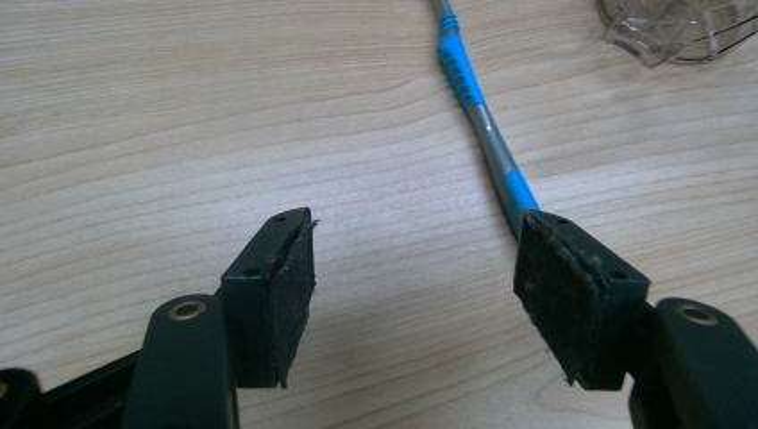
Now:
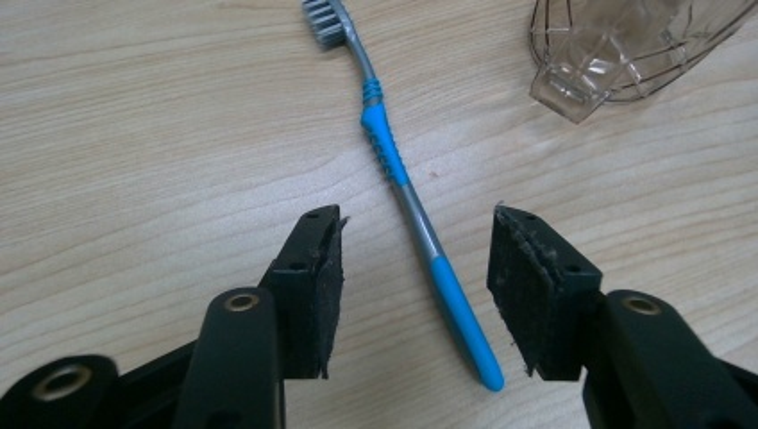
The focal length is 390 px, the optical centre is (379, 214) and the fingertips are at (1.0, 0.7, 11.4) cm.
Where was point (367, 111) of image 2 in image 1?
[444, 40]
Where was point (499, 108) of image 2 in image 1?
[568, 56]
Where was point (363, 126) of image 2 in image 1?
[440, 53]
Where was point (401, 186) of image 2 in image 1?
[476, 106]
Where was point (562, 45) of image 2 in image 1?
[633, 3]
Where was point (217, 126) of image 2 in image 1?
[294, 43]
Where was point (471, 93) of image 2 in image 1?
[540, 41]
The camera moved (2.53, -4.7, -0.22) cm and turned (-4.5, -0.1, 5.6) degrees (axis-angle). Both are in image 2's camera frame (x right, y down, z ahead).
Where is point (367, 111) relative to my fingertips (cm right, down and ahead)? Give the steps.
Same point in image 1: (444, 40)
Lens distortion: small
With the camera's turn undone = (444, 40) rotated by (4.5, 0.1, -5.6) degrees = (428, -4)
Shift in y = -4 - 111 = -115 px
Pixels from centre = -4 - 214 = -218 px
Depth = (focal length × move down - pixels from centre × move ahead) / shift = (390 × (-4.7) - (-218) × (-0.22)) / (-115) = (-1833 - 47.96) / (-115) = -1880.96 / (-115) = 16.4 cm
Right of the camera = (x - centre x) × depth / focal length = (367 - 379) × 16.4 / 390 = -0.5 cm
Down from the camera = (y - centre y) × depth / focal length = (111 - 214) × 16.4 / 390 = -4.3 cm
From the fingertips = (right, down, depth) - fingertips = (-0.5, -4.3, 16.4) - (1.0, 0.7, 11.4) = (-1.5, -5.0, 5.0) cm
Between the fingers? no
